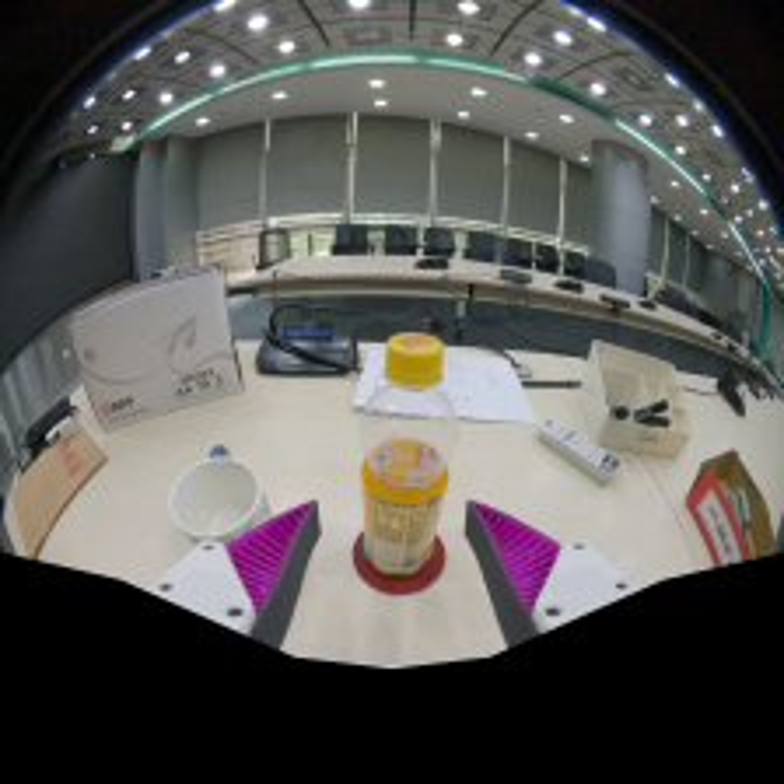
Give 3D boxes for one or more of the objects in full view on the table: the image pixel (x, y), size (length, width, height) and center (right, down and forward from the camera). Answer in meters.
- white mug: [218, 498], [0.104, 0.094, 0.081], [-0.153, 0.117, 0.250] m

